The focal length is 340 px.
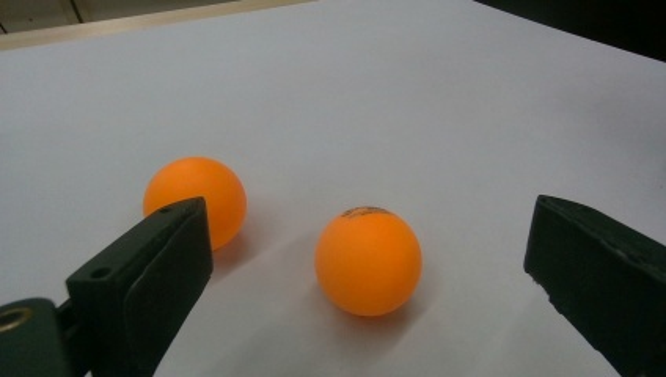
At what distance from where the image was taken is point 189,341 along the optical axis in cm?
12.4

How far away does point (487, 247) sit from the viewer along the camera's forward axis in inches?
6.51

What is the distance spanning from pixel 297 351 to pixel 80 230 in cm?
11.4

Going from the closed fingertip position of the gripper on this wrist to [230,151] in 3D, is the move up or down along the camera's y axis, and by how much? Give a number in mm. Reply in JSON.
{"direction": "up", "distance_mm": 29}

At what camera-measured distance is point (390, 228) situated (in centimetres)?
11.9

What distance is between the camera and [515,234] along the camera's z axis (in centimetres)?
17.3

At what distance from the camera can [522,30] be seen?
38.8 centimetres

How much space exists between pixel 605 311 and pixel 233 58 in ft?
0.954

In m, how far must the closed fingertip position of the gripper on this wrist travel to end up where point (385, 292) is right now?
0.029

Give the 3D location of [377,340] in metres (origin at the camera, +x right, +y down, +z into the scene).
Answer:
(0.017, 0.058, 0.130)

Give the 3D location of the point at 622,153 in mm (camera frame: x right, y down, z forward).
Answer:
(199, -24, 232)

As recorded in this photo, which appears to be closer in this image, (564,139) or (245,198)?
(245,198)

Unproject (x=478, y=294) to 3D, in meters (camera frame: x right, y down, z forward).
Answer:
(0.063, 0.046, 0.147)

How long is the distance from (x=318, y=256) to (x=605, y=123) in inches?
10.35

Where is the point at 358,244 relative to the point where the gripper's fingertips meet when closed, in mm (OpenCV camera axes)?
(-1, 11, 1)

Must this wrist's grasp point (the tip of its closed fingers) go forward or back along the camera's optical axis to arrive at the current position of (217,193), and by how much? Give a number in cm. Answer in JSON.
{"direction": "forward", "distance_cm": 1.9}

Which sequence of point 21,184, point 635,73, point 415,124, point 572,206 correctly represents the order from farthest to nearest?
1. point 635,73
2. point 415,124
3. point 21,184
4. point 572,206

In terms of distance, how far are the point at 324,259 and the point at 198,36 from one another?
0.275 m

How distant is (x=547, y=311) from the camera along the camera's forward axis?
0.472 ft

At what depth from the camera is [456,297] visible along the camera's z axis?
145 millimetres

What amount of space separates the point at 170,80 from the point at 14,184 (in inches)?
4.69

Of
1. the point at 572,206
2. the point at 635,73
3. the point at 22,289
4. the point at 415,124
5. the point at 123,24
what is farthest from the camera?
the point at 123,24

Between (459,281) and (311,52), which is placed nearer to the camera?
(459,281)

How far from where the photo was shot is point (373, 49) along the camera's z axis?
31.9 cm

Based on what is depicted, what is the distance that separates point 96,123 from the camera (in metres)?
0.210

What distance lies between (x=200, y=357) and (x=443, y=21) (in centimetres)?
41.0

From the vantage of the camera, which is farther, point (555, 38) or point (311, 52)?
point (555, 38)
